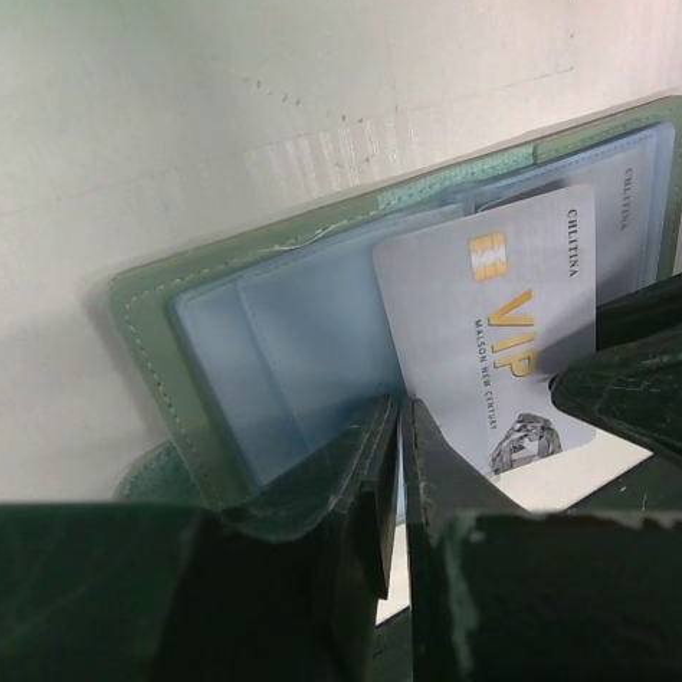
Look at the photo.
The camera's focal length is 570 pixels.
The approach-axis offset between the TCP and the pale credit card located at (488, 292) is 1.5 cm.
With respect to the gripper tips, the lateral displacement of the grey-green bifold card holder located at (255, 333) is 3.0 cm to the left.
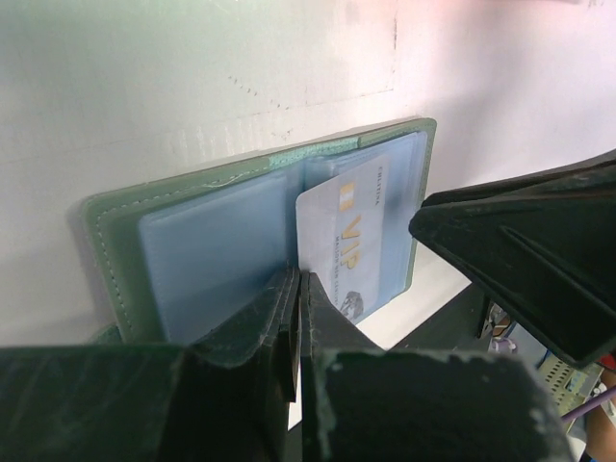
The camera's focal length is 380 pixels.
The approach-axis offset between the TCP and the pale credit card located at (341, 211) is 2.0 cm.
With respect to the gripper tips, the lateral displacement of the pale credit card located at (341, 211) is 1.6 cm to the right.
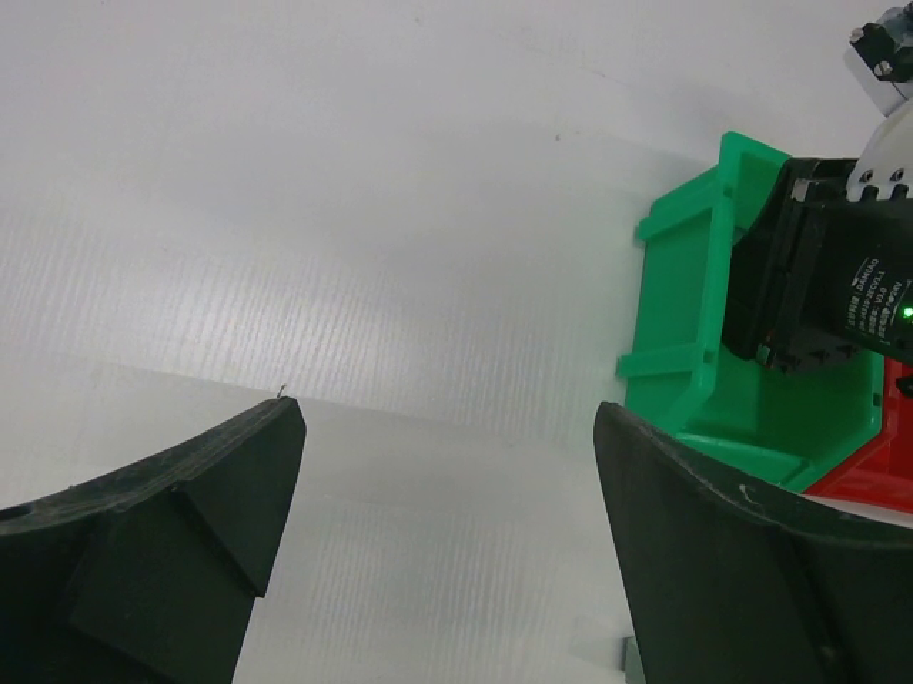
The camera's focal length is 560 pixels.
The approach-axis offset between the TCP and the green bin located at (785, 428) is 9.7 cm.
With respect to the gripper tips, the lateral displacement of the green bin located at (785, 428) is 20.2 cm to the right.
